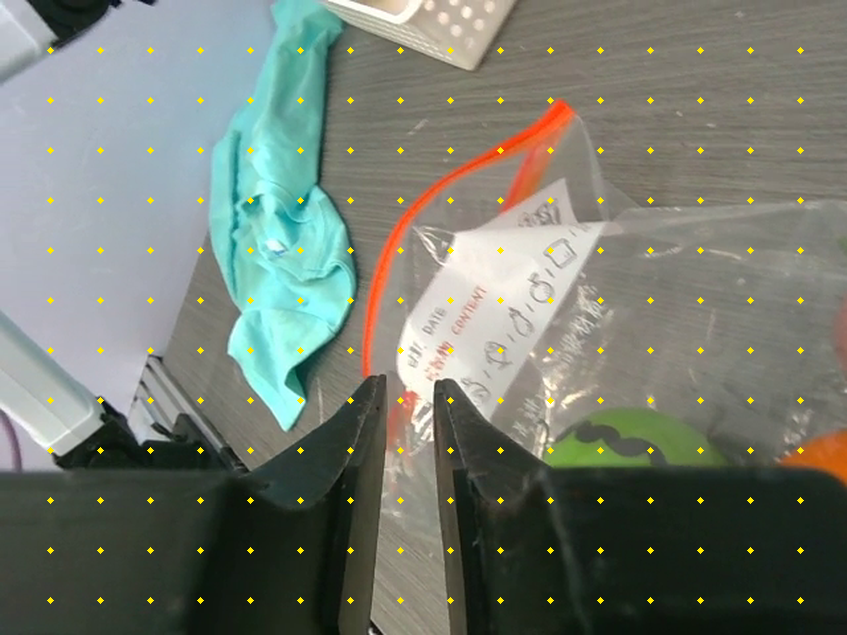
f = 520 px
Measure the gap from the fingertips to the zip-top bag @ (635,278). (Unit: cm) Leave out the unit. 19.3
